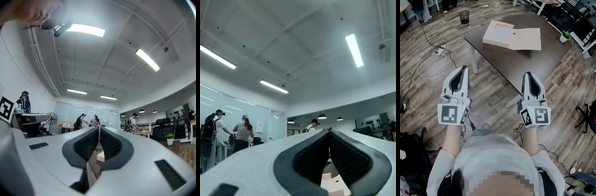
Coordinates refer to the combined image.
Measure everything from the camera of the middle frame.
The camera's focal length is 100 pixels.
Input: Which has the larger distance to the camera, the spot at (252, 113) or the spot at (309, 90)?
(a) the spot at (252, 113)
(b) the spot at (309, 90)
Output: (b)
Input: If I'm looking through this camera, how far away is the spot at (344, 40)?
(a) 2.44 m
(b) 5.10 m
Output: (a)
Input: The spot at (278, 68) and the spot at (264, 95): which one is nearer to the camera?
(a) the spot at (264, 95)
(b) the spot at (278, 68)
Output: (b)
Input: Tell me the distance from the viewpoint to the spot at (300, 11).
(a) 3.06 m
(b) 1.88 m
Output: (b)
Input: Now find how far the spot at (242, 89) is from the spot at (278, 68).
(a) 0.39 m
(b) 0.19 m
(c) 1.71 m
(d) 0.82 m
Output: (c)
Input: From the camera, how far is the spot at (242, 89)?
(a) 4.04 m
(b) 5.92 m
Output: (a)
